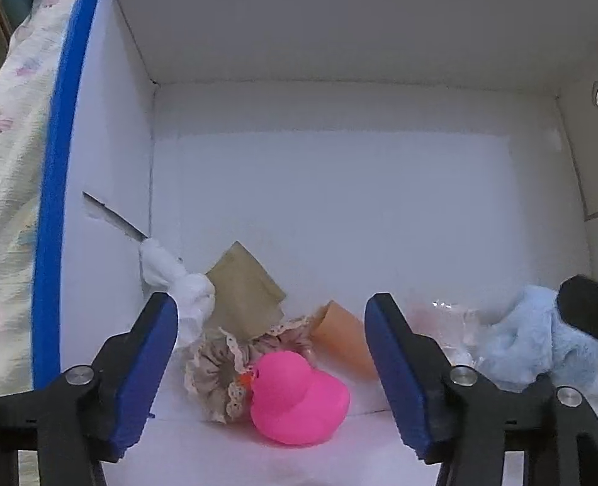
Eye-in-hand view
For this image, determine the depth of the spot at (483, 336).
Somewhere near 18.4 cm.
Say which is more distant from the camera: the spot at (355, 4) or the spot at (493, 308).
That's the spot at (493, 308).
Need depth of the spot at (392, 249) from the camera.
Close to 23.0 cm.
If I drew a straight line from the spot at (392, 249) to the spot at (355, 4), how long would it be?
They're about 14.2 cm apart.
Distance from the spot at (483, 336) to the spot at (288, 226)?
They're about 12.7 cm apart.
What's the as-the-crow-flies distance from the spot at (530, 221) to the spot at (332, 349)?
Roughly 16.8 cm.
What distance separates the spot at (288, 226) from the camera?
Somewhere near 22.7 cm.
